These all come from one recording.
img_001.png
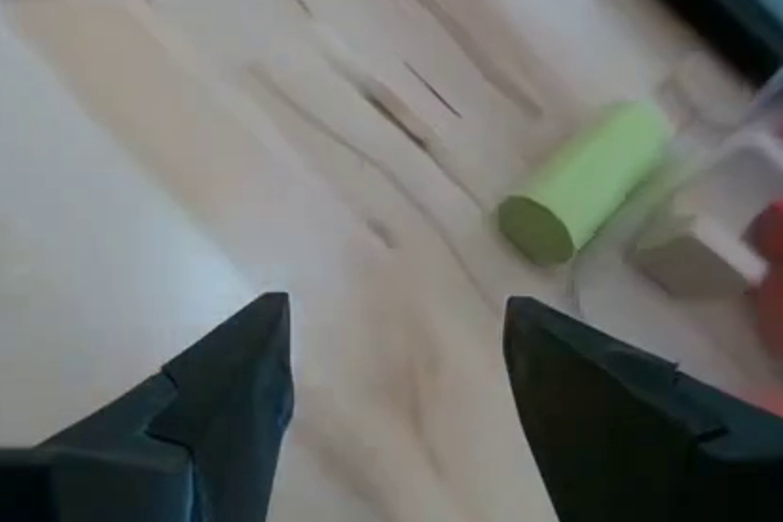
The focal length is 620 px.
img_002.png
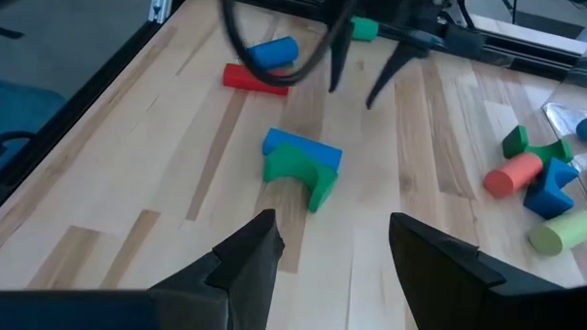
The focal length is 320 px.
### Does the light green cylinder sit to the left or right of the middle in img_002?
right

